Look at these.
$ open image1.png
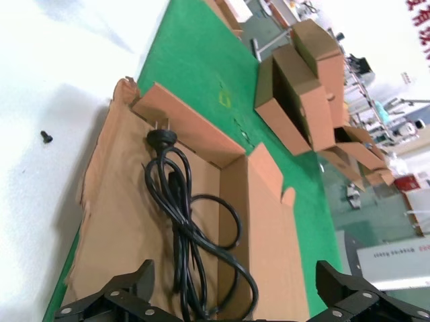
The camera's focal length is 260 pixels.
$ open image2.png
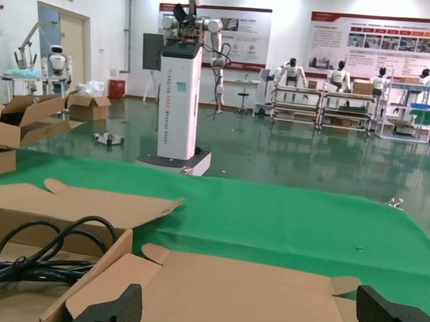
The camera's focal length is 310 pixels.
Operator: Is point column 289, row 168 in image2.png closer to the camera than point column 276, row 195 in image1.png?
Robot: Nope
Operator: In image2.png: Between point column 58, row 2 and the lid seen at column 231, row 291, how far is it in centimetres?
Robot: 644 cm
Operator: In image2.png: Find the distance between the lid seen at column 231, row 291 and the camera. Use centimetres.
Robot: 38 cm
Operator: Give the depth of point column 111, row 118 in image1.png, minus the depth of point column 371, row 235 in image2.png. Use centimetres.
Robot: -31 cm
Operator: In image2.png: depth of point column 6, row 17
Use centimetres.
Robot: 467 cm
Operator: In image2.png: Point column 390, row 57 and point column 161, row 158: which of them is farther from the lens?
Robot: Point column 390, row 57
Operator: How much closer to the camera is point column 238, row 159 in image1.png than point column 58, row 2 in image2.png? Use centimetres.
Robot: 500 cm
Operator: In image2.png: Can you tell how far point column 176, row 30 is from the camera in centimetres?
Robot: 256 cm
